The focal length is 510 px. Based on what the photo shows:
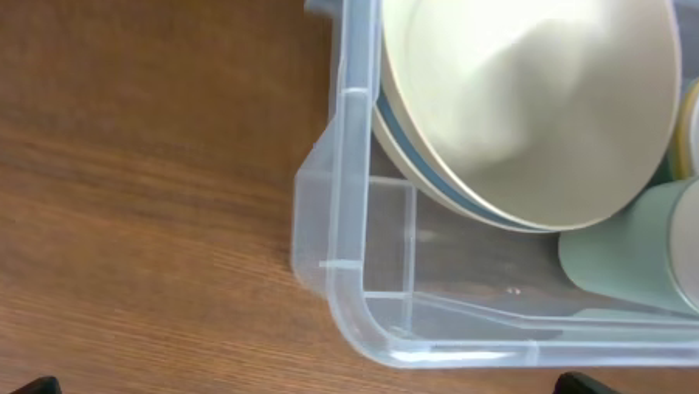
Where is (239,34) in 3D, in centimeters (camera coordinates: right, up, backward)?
(-6.5, 9.5, -29.6)

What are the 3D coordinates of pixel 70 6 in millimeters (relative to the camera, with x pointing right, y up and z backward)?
(-151, 102, -266)

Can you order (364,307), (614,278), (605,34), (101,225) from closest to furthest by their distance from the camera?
(364,307) < (101,225) < (614,278) < (605,34)

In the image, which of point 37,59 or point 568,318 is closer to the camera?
point 37,59

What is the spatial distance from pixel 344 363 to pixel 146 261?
12.7cm

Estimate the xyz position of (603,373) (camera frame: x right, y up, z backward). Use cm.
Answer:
(17.8, -12.4, -35.8)

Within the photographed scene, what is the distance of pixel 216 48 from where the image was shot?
0.952 feet

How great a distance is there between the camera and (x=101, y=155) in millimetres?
260

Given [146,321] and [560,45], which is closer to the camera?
[146,321]

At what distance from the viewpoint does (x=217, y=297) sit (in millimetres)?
271

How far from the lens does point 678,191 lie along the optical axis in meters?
0.270

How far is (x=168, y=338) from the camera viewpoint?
25.9 cm

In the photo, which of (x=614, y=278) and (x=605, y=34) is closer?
(x=614, y=278)

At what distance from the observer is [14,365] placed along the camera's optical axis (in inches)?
9.18

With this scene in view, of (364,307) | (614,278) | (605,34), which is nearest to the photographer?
(364,307)

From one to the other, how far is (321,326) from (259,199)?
3.22 inches

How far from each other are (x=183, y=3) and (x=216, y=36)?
0.025 m

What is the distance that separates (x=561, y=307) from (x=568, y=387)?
27.6 cm

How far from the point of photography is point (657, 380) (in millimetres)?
371

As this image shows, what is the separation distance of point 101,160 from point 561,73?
28.6 cm

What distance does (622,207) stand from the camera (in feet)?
0.944

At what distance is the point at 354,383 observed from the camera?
0.954ft

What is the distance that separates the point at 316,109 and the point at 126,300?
0.503 ft
